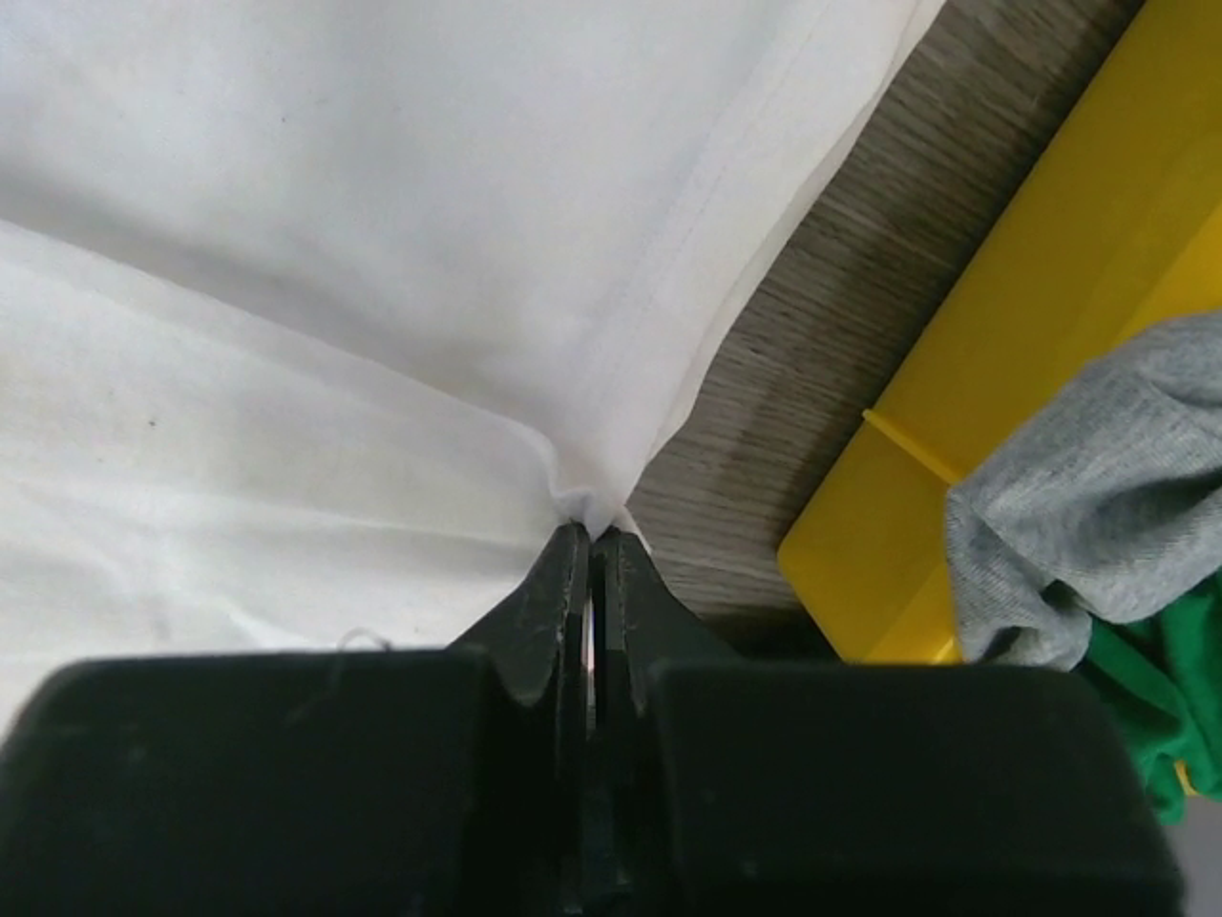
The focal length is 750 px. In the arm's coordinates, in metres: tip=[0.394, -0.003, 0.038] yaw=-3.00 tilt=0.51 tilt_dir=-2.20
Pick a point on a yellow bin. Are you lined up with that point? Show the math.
Yellow bin: pixel (1033, 306)
Spot straight below the gripper: (577, 511)
Gap right in the picture ≈ 0.088 m
Gap up in the picture ≈ 0.043 m
Picture right, in the arm's axes = (cos(yaw), sin(yaw)) = (cos(-3.00), sin(-3.00)) = (-0.990, -0.141)
Picture up, in the arm's axes = (-sin(yaw), cos(yaw)) = (0.141, -0.990)
Move = gap right × picture right + gap up × picture up = 0.088 × (-0.990, -0.141) + 0.043 × (0.141, -0.990) = (-0.081, -0.055) m
Goal = tip + move = (0.394, -0.003) + (-0.081, -0.055) = (0.313, -0.058) m
Distance to move = √((-0.081)² + (-0.055)²) = 0.098 m
Lined up (within 0.02 m)? 0.098 ≥ 0.02, so no
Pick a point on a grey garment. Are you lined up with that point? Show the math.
Grey garment: pixel (1089, 516)
Spot straight below the gripper: (577, 511)
Gap right in the picture ≈ 0.064 m
Gap up in the picture ≈ 0.023 m
Picture right, in the arm's axes = (cos(yaw), sin(yaw)) = (cos(-3.00), sin(-3.00)) = (-0.990, -0.141)
Picture up, in the arm's axes = (-sin(yaw), cos(yaw)) = (0.141, -0.990)
Move = gap right × picture right + gap up × picture up = 0.064 × (-0.990, -0.141) + 0.023 × (0.141, -0.990) = (-0.060, -0.032) m
Goal = tip + move = (0.394, -0.003) + (-0.060, -0.032) = (0.334, -0.035) m
Distance to move = √((-0.060)² + (-0.032)²) = 0.068 m
Lined up (within 0.02 m)? 0.068 ≥ 0.02, so no
